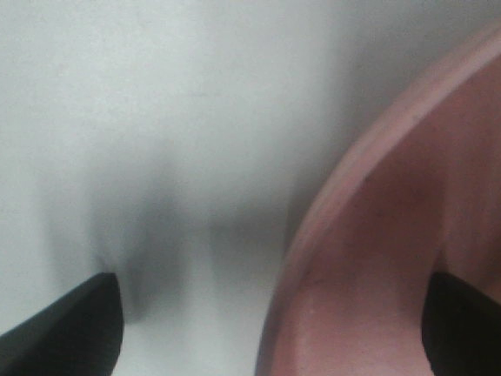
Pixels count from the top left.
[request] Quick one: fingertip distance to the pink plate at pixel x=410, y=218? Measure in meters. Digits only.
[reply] 0.044
